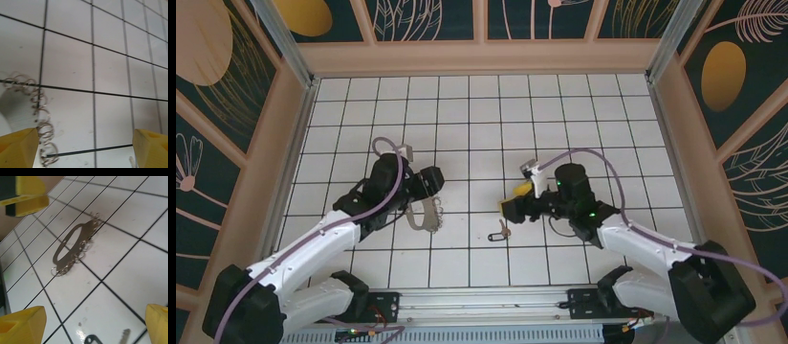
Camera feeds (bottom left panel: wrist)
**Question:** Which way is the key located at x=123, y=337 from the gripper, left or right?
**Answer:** Right

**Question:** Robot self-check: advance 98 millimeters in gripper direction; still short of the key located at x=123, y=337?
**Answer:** No

